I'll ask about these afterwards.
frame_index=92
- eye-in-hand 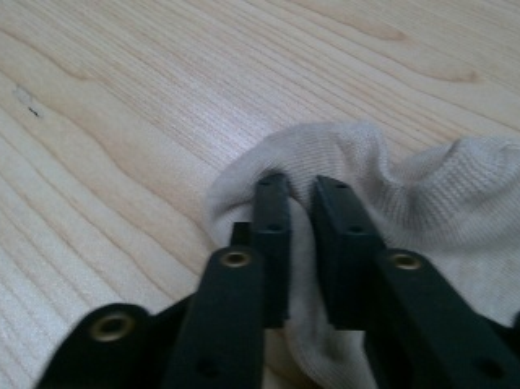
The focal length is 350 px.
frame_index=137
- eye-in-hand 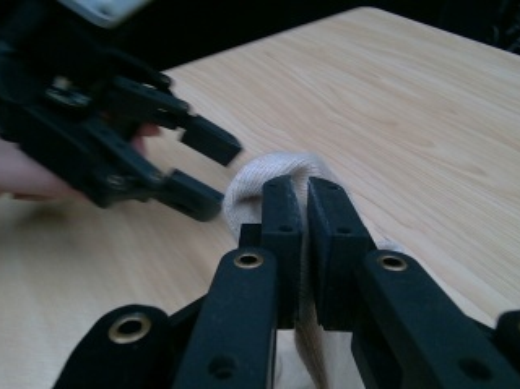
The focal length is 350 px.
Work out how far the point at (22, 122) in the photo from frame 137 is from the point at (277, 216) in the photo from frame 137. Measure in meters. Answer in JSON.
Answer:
{"estimate_m": 0.143}
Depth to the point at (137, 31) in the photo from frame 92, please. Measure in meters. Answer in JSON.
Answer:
{"estimate_m": 0.144}
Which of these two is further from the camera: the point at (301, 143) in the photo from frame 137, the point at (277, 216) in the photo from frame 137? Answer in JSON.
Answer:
{"estimate": "point at (301, 143) in the photo from frame 137"}
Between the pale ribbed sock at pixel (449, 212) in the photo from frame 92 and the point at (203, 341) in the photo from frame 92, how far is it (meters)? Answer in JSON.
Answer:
{"estimate_m": 0.073}
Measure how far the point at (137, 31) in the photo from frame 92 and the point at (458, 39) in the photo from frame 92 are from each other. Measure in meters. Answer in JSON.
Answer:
{"estimate_m": 0.132}
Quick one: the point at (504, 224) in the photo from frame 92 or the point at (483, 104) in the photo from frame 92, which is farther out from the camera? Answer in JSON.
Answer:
{"estimate": "point at (483, 104) in the photo from frame 92"}
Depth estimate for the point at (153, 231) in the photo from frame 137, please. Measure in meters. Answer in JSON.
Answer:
{"estimate_m": 0.260}
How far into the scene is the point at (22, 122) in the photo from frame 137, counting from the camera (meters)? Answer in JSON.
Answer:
{"estimate_m": 0.162}
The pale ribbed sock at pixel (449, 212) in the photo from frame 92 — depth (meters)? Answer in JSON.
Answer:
{"estimate_m": 0.093}
